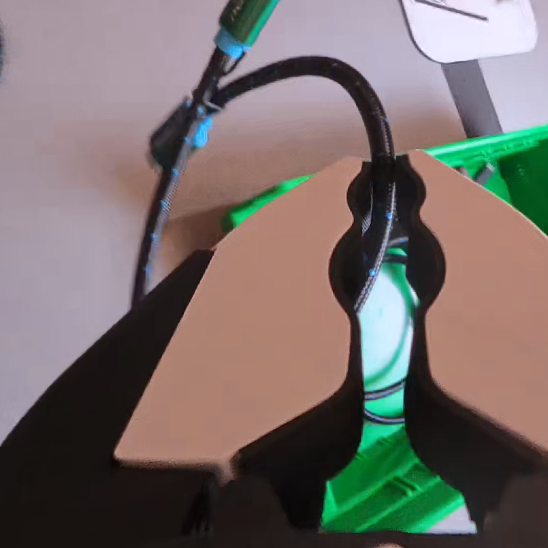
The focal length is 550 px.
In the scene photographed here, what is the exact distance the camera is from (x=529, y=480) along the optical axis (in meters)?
0.060

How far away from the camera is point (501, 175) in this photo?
484mm

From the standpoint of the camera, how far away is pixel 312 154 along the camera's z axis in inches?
16.61

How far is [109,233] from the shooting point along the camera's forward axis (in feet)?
1.231

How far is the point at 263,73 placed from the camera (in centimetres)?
16.0

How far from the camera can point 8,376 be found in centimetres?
35.8

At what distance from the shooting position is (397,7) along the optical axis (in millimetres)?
452

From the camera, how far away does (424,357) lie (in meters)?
0.076

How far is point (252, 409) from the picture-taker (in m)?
0.074
